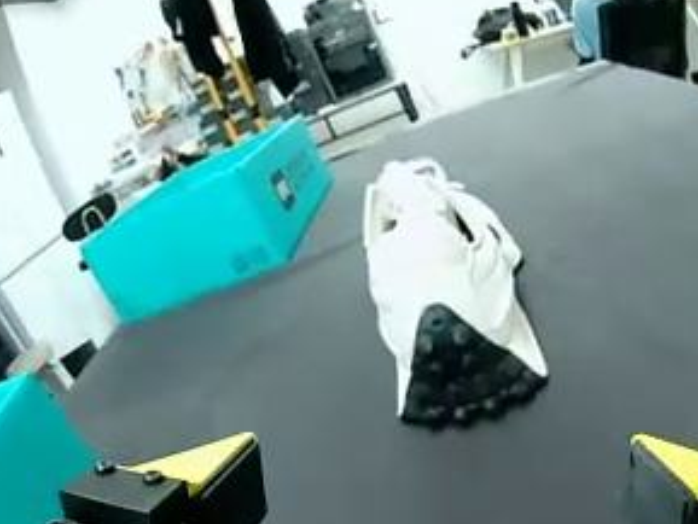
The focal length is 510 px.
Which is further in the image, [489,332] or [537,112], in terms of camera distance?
[537,112]

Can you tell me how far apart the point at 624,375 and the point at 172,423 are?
1.183ft

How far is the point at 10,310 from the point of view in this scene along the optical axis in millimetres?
2557

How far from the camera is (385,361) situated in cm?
36.8

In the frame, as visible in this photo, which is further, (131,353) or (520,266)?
(131,353)

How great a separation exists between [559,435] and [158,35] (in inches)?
151.81

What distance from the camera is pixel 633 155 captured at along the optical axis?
0.495 meters

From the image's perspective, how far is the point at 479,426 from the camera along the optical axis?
269mm

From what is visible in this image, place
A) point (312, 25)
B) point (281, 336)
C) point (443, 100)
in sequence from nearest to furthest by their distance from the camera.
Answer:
point (281, 336) → point (312, 25) → point (443, 100)

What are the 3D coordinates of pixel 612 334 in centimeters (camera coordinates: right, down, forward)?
(15.9, 4.6, 28.1)

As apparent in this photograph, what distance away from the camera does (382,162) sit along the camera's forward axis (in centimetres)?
93.2

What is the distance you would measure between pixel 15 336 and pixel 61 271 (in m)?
0.626

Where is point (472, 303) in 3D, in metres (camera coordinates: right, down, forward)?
(0.064, 0.022, 0.262)

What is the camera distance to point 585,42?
6.829ft

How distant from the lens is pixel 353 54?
109.02 inches

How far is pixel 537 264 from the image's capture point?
39.4 cm

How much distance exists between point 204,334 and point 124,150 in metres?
3.545
